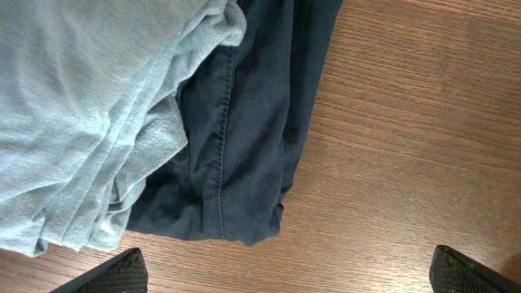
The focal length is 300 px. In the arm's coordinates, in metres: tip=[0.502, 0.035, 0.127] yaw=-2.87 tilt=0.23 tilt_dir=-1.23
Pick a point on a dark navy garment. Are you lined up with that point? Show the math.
Dark navy garment: at (212, 195)
Where the gripper would land: (292, 171)
Offset right in the image ≈ -0.050 m
Offset up in the image ≈ -0.010 m
Image right, in the arm's axes = (cos(yaw), sin(yaw)) = (cos(-2.87), sin(-2.87)) = (-0.963, -0.268)
Image up, in the arm's axes = (-sin(yaw), cos(yaw)) = (0.268, -0.963)
Move = offset right * image right + offset up * image up = -0.050 * (-0.963, -0.268) + (-0.010) * (0.268, -0.963) = (0.045, 0.023) m
Goal = tip + move = (0.502, 0.035) + (0.045, 0.023) = (0.547, 0.058) m
Length of the move = sqrt(0.045^2 + 0.023^2) = 0.051 m
Lined up (within 0.02 m)? 0.051 >= 0.02, so no
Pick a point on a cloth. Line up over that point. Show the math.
Cloth: at (101, 53)
Where the gripper would land: (292, 171)
Offset right in the image ≈ -0.078 m
Offset up in the image ≈ 0.069 m
Image right, in the arm's axes = (cos(yaw), sin(yaw)) = (cos(-2.87), sin(-2.87)) = (-0.963, -0.268)
Image up, in the arm's axes = (-sin(yaw), cos(yaw)) = (0.268, -0.963)
Move = offset right * image right + offset up * image up = -0.078 * (-0.963, -0.268) + 0.069 * (0.268, -0.963) = (0.094, -0.046) m
Goal = tip + move = (0.502, 0.035) + (0.094, -0.046) = (0.596, -0.011) m
Length of the move = sqrt(0.094^2 + (-0.046)^2) = 0.105 m
Already lined up (within 0.02 m)? 0.105 >= 0.02, so no
